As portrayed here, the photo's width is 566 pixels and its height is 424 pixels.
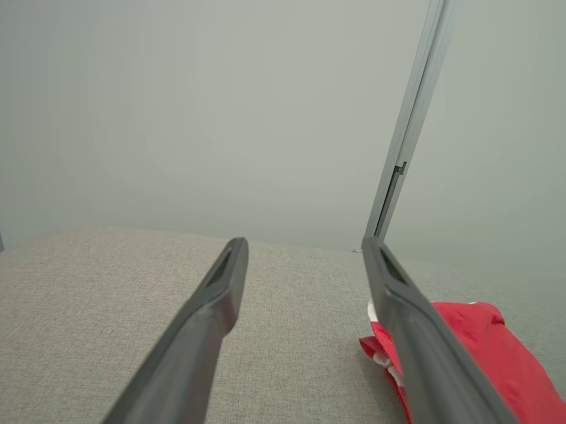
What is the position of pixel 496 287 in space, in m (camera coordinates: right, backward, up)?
(0.360, -0.446, -0.127)

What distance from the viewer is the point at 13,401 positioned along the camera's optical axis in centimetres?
20.4

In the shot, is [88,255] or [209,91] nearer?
[88,255]

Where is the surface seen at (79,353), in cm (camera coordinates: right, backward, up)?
(-17.0, -24.8, -11.8)

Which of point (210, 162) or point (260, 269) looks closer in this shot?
point (260, 269)

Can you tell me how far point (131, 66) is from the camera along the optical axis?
627mm

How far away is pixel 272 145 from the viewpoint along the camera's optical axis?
70.5 cm

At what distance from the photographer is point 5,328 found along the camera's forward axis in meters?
0.265

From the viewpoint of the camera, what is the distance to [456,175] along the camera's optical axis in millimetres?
748

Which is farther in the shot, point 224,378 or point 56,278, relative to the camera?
point 56,278

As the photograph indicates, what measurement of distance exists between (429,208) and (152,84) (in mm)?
748

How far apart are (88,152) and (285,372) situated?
2.223 feet

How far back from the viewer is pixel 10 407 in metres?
0.200

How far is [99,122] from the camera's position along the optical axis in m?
0.665

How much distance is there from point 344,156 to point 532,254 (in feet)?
2.305

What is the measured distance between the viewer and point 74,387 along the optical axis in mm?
219

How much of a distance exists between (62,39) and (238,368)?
709 millimetres
